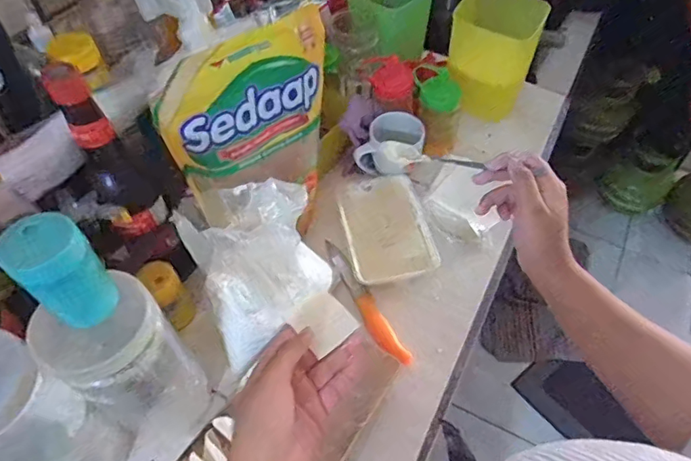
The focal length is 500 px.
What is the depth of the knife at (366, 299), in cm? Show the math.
Opposite edges: (325, 243), (408, 365)
True size across the view ~ 19.1 cm
Size in the image = sqrt((408 - 325)**2 + (365 - 243)**2) = 148 px
Distance = focal length * true size / size in the image = 500 * 19.1 / 148 = 64.5 cm
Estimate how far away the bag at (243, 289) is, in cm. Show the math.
Opposite edges: (177, 214), (240, 376)
True size across the view ~ 19.6 cm
Size in the image = sqrt((240 - 177)**2 + (376 - 214)**2) = 174 px
Distance = focal length * true size / size in the image = 500 * 19.6 / 174 = 56.3 cm
